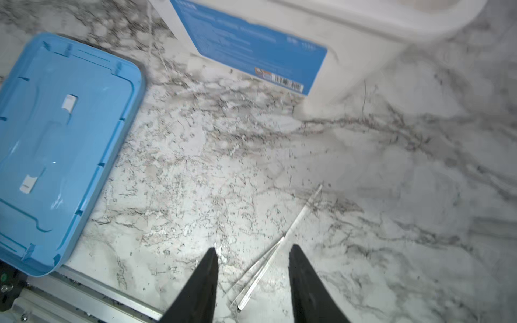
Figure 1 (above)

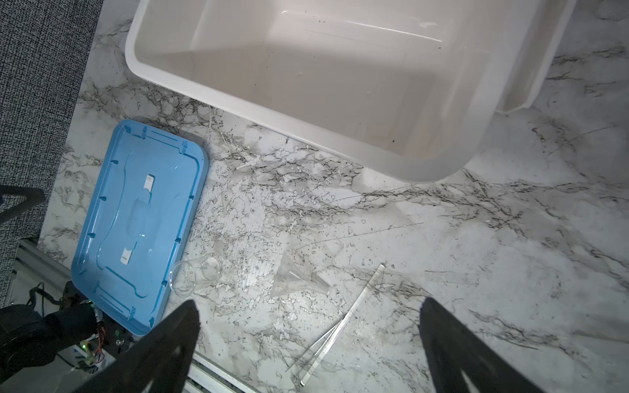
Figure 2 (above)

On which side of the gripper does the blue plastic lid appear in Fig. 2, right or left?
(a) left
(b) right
a

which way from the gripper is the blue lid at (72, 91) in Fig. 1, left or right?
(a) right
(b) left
b

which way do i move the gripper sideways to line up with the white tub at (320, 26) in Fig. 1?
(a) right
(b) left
a

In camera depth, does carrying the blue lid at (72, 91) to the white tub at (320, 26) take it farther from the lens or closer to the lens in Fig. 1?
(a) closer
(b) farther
a

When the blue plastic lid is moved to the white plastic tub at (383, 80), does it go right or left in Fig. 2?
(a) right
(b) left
a

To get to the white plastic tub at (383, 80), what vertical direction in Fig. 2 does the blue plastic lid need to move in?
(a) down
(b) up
b

